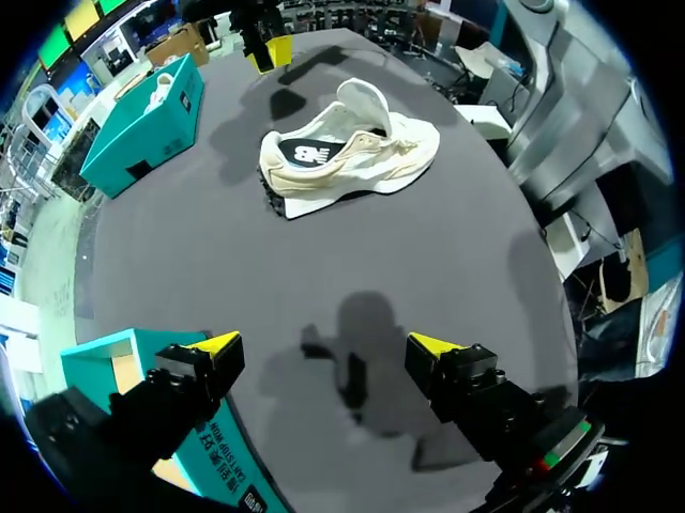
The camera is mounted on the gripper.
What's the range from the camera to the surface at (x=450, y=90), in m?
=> About 1.234 m from the camera.
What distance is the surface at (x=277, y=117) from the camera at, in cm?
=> 39.7 cm, roughly.
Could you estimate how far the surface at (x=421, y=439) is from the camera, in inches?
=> 8.8 in, roughly.
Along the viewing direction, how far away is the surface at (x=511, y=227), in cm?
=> Looks like 30.8 cm.
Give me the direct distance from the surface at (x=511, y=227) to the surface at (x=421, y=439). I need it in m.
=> About 0.373 m, straight-line.
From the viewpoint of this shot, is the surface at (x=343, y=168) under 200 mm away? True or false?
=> False
